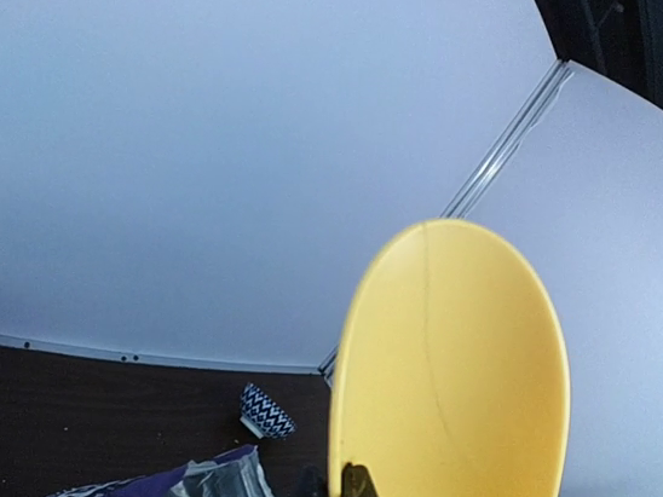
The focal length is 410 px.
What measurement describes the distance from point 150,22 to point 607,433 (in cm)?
92.6

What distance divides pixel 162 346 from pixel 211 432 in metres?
0.180

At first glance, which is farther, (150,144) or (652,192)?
(652,192)

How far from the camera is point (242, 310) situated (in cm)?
72.7

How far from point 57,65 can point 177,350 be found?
1.709ft

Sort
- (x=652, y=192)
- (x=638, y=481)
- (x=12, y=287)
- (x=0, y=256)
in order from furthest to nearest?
(x=652, y=192)
(x=638, y=481)
(x=12, y=287)
(x=0, y=256)

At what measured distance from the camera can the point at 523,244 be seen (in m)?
0.772

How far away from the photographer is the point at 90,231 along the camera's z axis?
0.485 m

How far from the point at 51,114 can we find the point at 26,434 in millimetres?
391

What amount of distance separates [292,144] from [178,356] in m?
0.435

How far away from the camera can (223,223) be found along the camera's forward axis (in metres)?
0.602

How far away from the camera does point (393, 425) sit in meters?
0.109

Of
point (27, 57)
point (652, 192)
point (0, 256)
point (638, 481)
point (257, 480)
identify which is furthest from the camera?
point (652, 192)

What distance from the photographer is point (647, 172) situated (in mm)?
623

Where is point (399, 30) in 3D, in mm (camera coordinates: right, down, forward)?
(104, -336, 562)

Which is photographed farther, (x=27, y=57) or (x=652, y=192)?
(x=652, y=192)

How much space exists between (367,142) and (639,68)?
123.66 inches

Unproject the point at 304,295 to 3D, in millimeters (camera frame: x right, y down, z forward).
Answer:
(-54, 93, 801)

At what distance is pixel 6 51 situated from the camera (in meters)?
0.308

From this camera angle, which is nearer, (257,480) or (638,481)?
(257,480)

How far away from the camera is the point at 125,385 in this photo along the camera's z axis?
560 mm

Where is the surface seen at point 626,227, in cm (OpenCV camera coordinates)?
(55.8, -4.8, 63.4)

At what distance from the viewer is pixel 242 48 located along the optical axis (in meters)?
0.464
